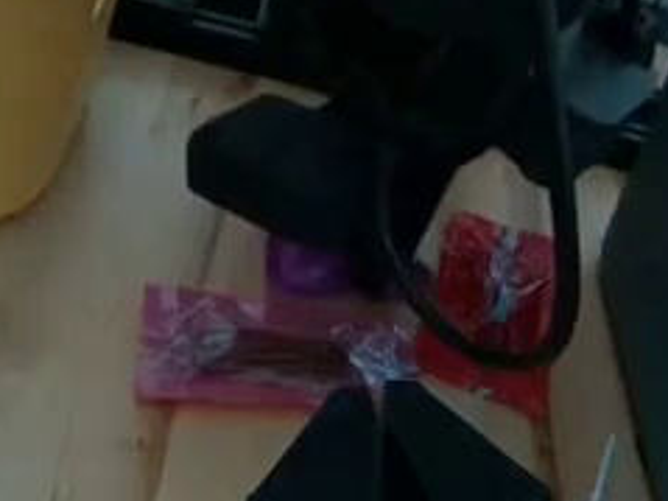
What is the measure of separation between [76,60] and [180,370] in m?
0.120

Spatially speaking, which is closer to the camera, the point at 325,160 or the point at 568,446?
the point at 325,160

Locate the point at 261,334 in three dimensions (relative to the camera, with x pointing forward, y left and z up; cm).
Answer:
(35.2, 2.9, -3.3)

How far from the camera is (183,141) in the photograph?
1.433ft

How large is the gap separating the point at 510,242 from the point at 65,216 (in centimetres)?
20.6

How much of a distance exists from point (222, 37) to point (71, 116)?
0.495 ft

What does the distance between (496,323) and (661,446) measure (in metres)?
0.082

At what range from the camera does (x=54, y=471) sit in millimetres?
286

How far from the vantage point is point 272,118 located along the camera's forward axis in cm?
30.3

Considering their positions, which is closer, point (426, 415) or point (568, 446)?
point (426, 415)

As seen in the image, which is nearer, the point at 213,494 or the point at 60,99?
the point at 213,494

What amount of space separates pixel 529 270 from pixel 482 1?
0.685 ft

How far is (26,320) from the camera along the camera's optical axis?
329mm

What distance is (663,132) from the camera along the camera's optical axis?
1.270 ft

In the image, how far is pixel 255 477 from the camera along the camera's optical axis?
306 mm

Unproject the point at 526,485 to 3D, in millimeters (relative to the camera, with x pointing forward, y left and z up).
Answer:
(79, -16, -20)

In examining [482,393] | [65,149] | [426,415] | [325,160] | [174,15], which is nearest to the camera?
[426,415]

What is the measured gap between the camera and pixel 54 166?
0.366 m

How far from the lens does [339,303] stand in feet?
1.242

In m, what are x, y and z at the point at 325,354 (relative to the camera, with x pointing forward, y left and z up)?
(0.355, 0.004, -0.040)

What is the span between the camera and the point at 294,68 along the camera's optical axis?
0.495 metres

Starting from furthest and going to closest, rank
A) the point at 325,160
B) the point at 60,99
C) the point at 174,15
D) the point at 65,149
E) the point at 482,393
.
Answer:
1. the point at 174,15
2. the point at 65,149
3. the point at 482,393
4. the point at 60,99
5. the point at 325,160

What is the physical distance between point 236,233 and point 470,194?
0.444ft
